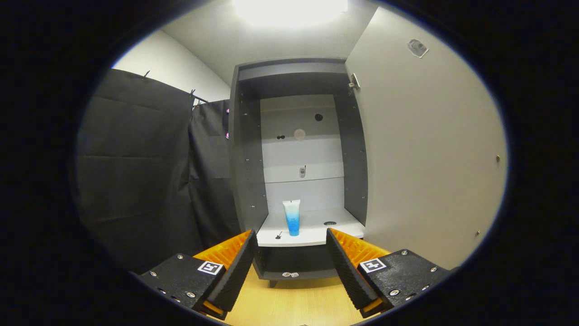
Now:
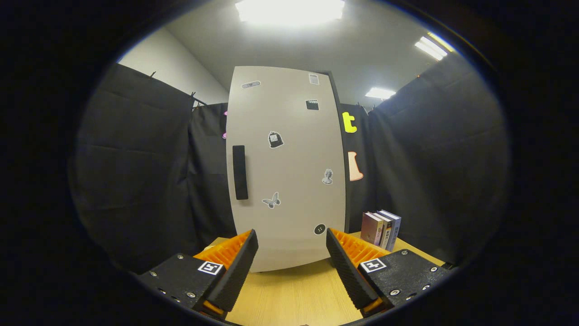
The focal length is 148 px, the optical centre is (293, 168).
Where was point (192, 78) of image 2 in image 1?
[191, 75]
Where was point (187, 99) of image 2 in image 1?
[186, 97]
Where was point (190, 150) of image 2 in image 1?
[191, 152]
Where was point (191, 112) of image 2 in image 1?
[191, 111]
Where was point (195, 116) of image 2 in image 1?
[195, 115]
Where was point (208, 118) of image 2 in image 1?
[210, 117]
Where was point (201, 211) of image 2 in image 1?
[206, 218]
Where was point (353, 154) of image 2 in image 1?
hidden
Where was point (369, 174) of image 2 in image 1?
hidden
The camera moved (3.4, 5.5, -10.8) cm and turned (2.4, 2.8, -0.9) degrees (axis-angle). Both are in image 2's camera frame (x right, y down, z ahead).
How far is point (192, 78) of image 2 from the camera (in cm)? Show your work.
In image 1: (191, 75)
Lens distortion: too large to triangulate
Depth by eye ~ 125.3 cm
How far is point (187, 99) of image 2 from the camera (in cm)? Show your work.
In image 1: (186, 97)
Lens distortion: too large to triangulate
Depth by eye ~ 99.2 cm
